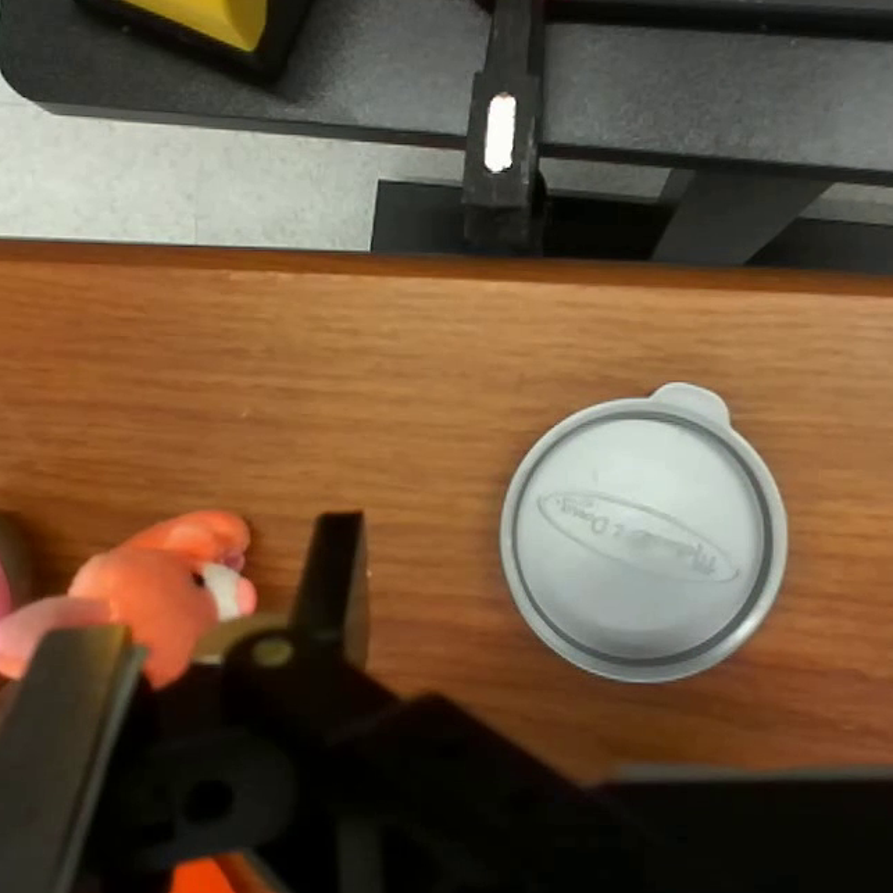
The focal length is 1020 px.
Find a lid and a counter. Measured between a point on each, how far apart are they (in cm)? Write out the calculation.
Lid: at (638, 631), depth: about 25.0 cm
Counter: at (356, 353), depth: about 26.1 cm
Difference across the image: about 9.9 cm
Depth difference = 26.1 - 25.0 = 1.1 cm
Total distance = sqrt(difference across the image^2 + depth difference^2) = sqrt(9.9^2 + 1.1^2) = 10.0 cm
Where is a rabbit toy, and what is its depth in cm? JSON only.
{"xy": [159, 595], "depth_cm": 20.4}
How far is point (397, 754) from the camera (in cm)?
9.0
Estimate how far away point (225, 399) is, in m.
0.264
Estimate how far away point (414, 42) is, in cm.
30.6
